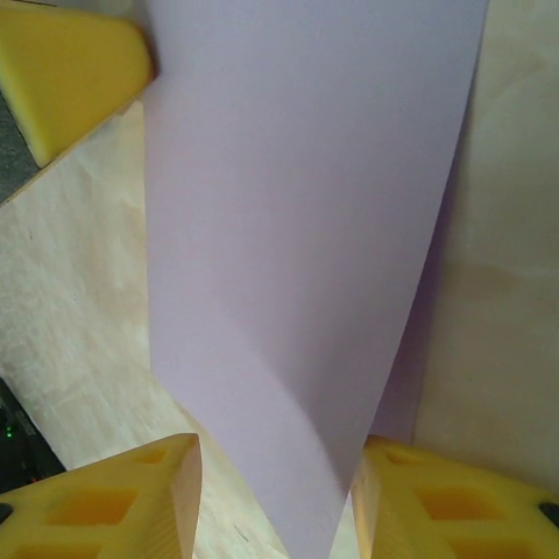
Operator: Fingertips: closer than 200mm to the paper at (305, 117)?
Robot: Yes
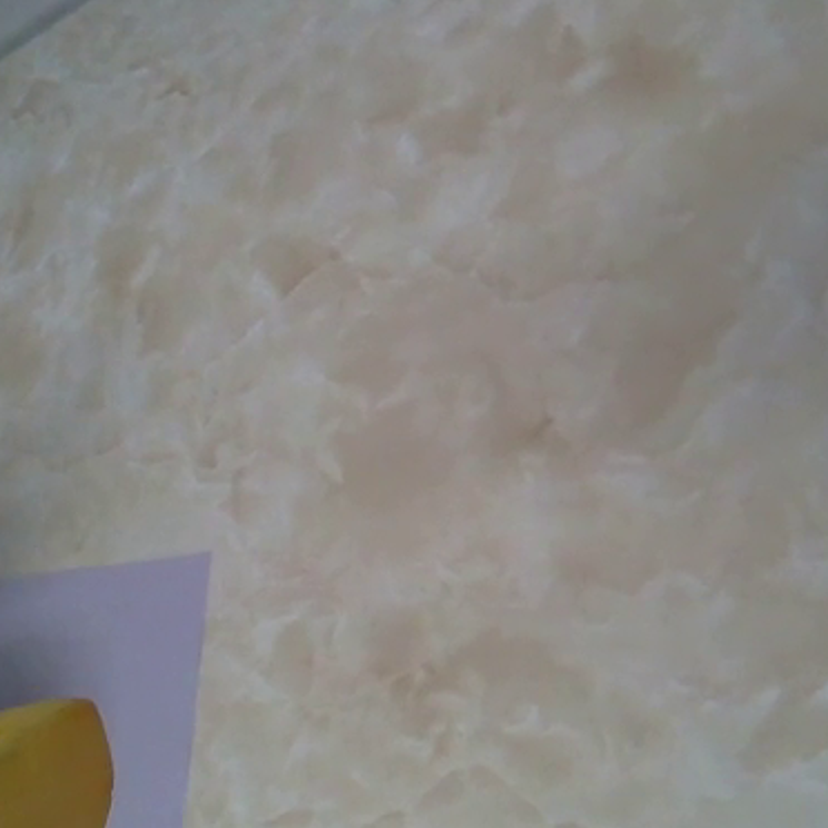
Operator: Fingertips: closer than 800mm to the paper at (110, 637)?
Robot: Yes
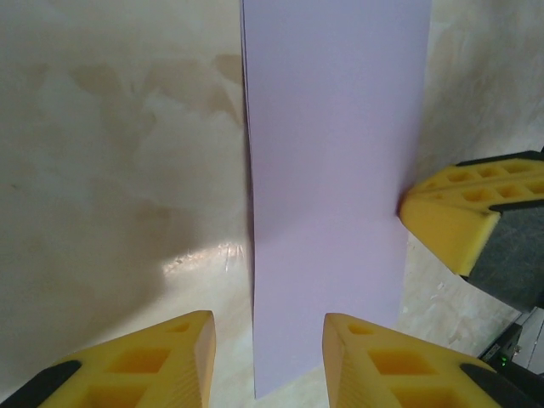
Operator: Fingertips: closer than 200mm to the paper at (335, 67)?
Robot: Yes
